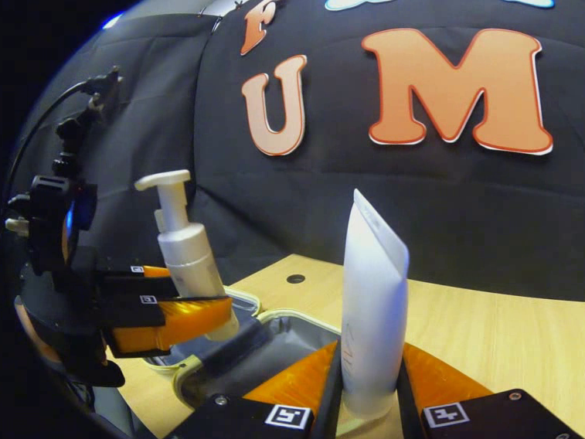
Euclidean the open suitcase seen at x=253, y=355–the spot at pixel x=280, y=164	21 inches.
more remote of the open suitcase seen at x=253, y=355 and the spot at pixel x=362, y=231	The open suitcase seen at x=253, y=355.
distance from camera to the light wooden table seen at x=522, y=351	9 inches.
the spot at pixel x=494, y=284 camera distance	16 inches.
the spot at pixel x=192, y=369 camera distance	12 inches.
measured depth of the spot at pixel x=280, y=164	27 inches.
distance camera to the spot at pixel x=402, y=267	3 inches.
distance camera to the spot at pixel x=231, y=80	29 inches.
